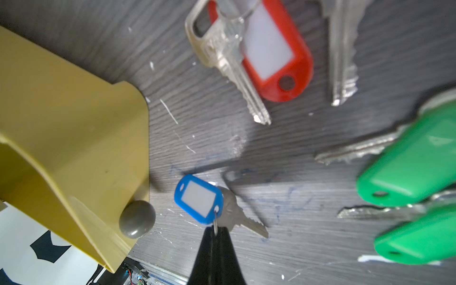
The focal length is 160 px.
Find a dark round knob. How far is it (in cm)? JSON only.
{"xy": [136, 221], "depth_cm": 13.1}
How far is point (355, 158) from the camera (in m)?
0.069
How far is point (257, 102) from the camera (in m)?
0.072
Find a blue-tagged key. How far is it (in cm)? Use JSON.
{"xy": [198, 197], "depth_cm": 10.5}
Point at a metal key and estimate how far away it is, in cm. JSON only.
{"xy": [216, 48], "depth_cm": 6.6}
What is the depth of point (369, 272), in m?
0.103
